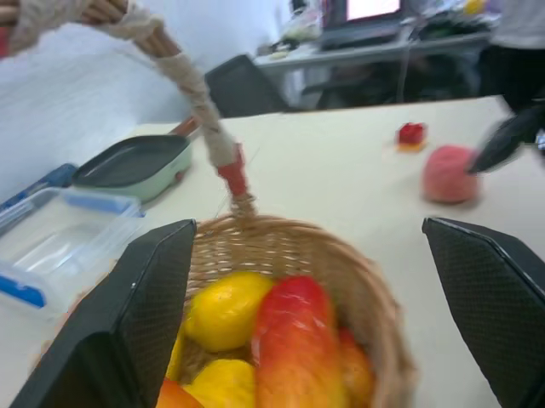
Q1. How far back from the lens is the point at (369, 359)? I need it in centimeters.
A1. Relative to the camera, the point at (369, 359) sits at a depth of 20.3 centimetres.

Q2. Is the point at (126, 222) farther from the camera than the point at (60, 84)? (yes/no)
A2. no

Q3. Need depth of the point at (123, 396) from the camera. I need it in centimeters.
A3. The z-distance from the camera to the point at (123, 396) is 6.1 centimetres.

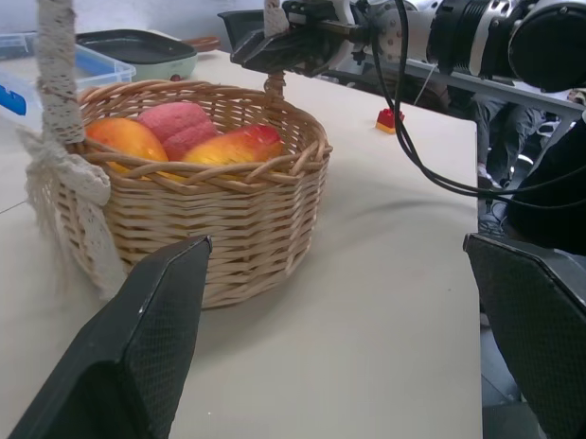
Q4. How far back from the lens is the point at (28, 146)? I need it in centimeters.
A4. Relative to the camera, the point at (28, 146) sits at a depth of 18.7 centimetres.

Q5. Is the point at (151, 35) farther from the camera than the point at (238, 219)? (yes/no)
A5. yes

Q6. Need depth of the point at (584, 307) from the camera. I need it in centimeters.
A6. The z-distance from the camera to the point at (584, 307) is 6.0 centimetres.

